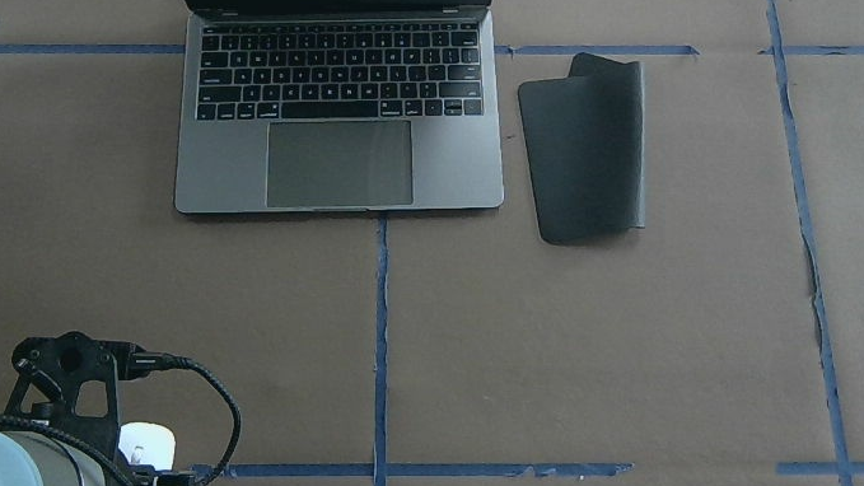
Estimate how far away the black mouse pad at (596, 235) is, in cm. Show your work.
Actual size ≈ 9.1 cm
Opposite edges: (547, 243), (644, 227)
Apparent size = √((644 - 547)² + (243 - 227)²) = 98 px
Focal length ≈ 890 px
Depth = focal length × actual size / apparent size = 890 × 9.1 / 98 = 82.6 cm
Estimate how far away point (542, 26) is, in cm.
90.7
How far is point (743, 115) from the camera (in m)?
0.88
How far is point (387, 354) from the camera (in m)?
0.79
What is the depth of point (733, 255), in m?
0.83
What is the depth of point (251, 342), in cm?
79.2
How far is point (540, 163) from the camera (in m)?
0.86
